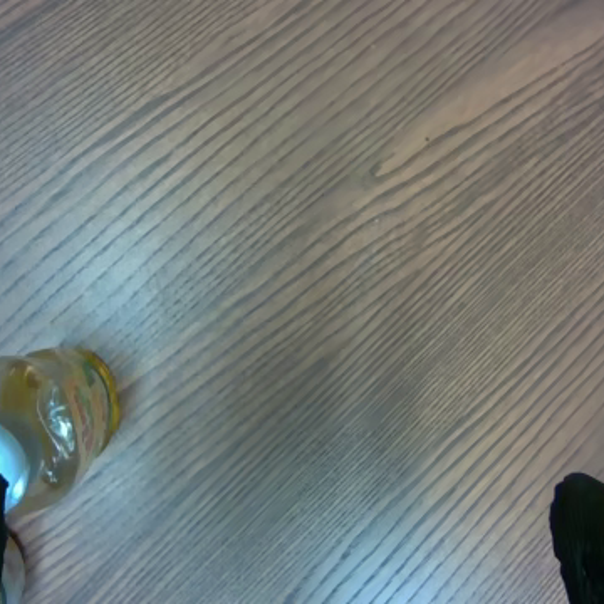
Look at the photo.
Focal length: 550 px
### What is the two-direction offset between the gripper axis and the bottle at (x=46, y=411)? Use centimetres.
left 9.8 cm; down 5.8 cm

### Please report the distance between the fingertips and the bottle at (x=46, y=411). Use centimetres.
15.3 cm

